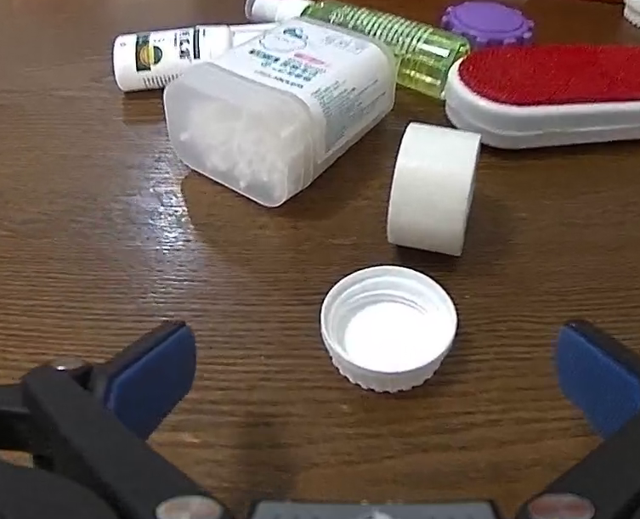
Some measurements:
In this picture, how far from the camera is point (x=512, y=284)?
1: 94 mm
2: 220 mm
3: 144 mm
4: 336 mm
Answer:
2
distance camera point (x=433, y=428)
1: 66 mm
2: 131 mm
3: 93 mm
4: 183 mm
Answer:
4
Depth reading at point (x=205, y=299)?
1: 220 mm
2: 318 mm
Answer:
1
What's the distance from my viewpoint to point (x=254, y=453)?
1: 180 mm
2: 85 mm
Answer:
1
